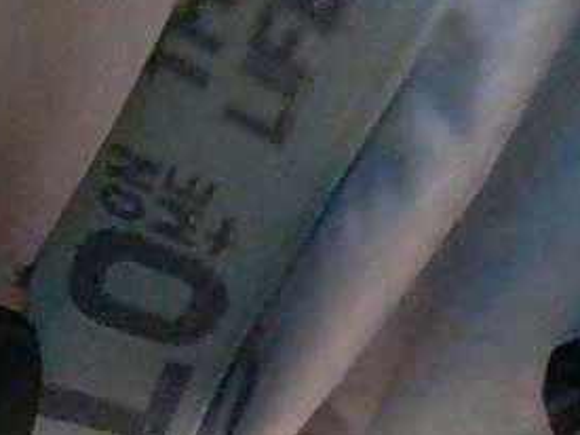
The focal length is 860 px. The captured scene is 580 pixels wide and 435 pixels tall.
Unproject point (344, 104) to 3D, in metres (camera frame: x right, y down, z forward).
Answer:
(0.005, -0.011, 0.088)

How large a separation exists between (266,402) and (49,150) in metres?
0.046

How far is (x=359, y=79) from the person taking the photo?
86 millimetres

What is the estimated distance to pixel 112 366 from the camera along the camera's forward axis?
11.3 centimetres

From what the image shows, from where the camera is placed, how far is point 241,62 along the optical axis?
86mm

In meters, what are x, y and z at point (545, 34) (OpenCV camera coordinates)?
(0.024, -0.017, 0.084)

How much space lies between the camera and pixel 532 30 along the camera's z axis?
0.274ft

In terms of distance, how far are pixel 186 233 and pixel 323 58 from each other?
0.026 m

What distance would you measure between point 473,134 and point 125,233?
0.129 feet

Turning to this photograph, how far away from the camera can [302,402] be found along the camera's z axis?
0.365ft

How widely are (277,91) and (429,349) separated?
0.040m

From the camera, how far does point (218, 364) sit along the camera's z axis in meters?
0.114

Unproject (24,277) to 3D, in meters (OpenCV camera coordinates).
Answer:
(-0.031, 0.007, 0.097)

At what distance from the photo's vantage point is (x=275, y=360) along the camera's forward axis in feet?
0.357

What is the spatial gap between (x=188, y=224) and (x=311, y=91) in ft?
0.071

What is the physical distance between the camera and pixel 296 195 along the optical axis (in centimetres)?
9.4

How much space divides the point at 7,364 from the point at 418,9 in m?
0.054

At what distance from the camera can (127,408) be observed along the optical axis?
11.9cm
